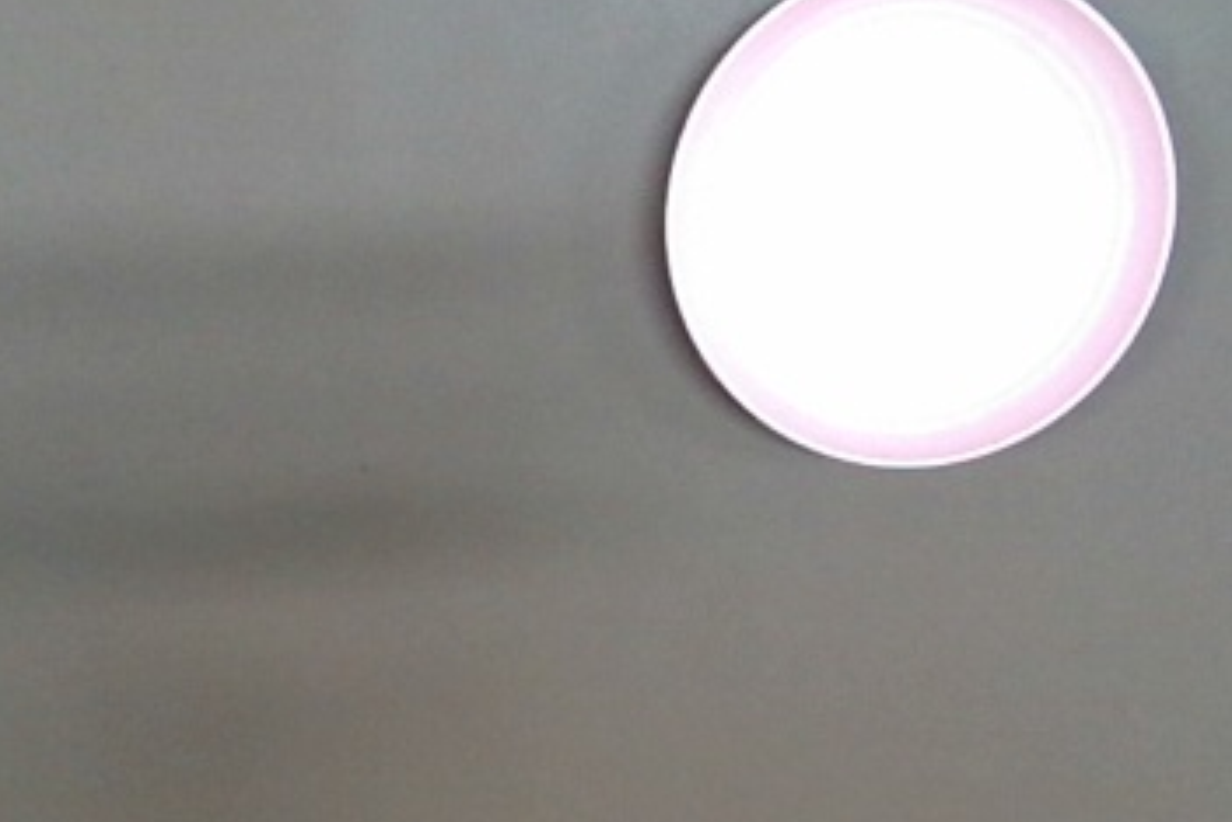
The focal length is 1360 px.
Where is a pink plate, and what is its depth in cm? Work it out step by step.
Location: (918, 211)
Edge pixels: (663, 209), (1177, 209)
Span in pixels = 1177 − 663 = 514 px
Real span ≈ 19.8 cm
Distance = focal length × real span ÷ span in pixels = 1360 × 19.8 ÷ 514 = 52.4 cm
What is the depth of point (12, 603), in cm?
59.6
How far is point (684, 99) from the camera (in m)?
0.53
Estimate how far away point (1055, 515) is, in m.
0.57
